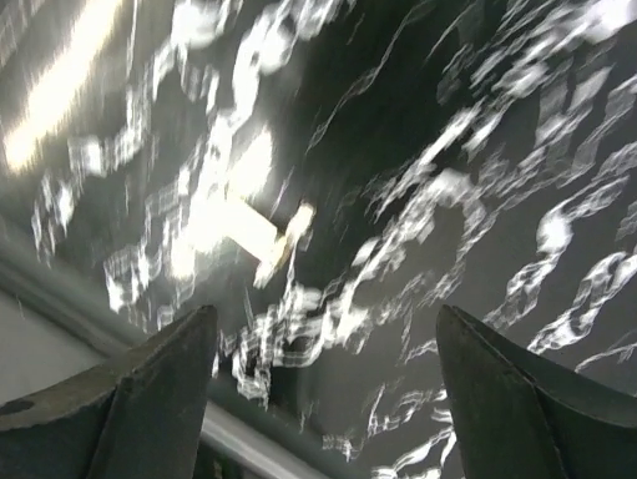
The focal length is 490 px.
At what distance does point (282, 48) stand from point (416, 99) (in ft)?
0.278

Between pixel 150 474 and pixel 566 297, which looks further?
pixel 566 297

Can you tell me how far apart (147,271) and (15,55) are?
14.9 centimetres

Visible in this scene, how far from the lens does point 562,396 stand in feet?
0.254

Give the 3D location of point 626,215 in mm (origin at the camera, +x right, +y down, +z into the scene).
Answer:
(204, -16, 316)

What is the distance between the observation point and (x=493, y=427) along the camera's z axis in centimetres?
9.5

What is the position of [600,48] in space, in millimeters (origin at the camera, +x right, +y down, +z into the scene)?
(166, -113, 282)

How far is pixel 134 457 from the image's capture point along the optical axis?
3.40 inches

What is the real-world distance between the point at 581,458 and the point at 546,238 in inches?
11.35

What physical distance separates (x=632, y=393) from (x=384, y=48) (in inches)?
12.49

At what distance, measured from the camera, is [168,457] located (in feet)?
0.340

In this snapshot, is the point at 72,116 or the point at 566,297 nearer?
the point at 72,116

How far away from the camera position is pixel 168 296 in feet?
1.112

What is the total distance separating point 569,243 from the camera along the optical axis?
12.73 inches

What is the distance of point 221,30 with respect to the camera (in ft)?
0.924

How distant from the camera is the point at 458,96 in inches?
11.51
